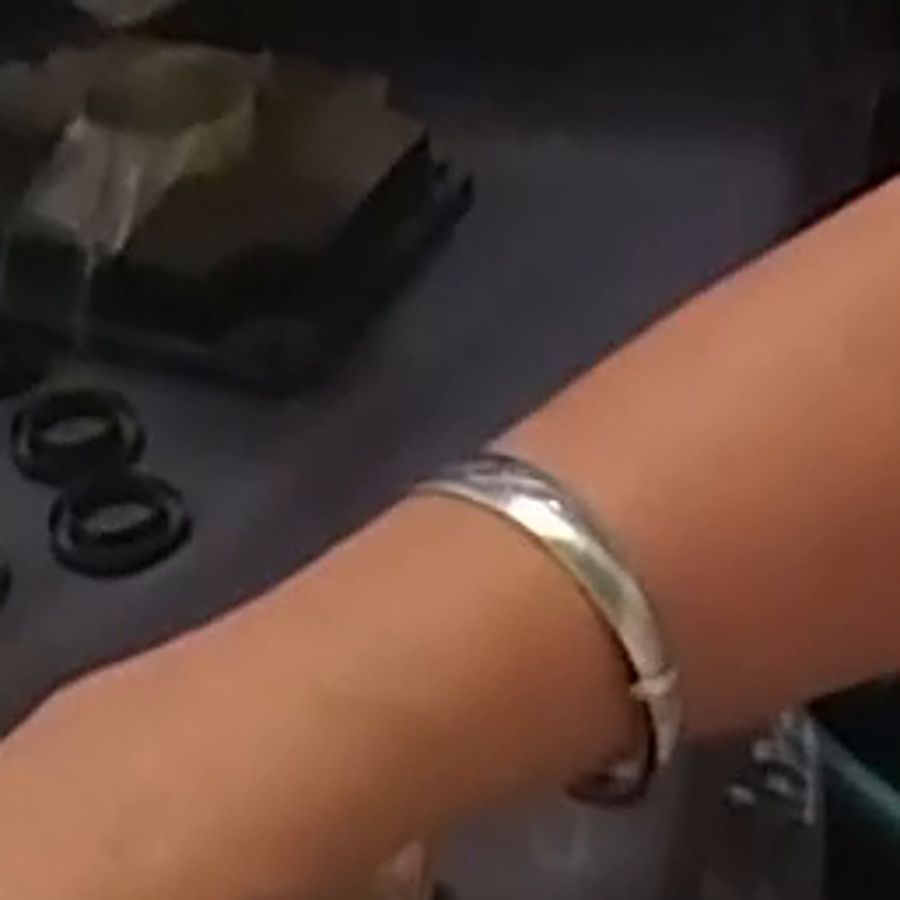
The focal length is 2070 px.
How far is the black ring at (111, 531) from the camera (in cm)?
48.7
